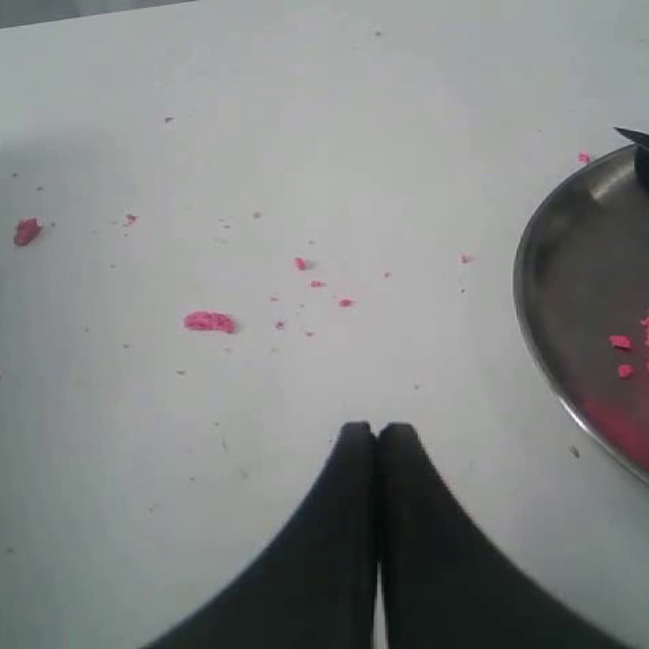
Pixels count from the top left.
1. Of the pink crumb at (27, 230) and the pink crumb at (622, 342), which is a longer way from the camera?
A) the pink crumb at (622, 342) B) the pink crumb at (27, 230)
B)
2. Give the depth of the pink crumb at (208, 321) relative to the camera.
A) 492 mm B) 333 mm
B)
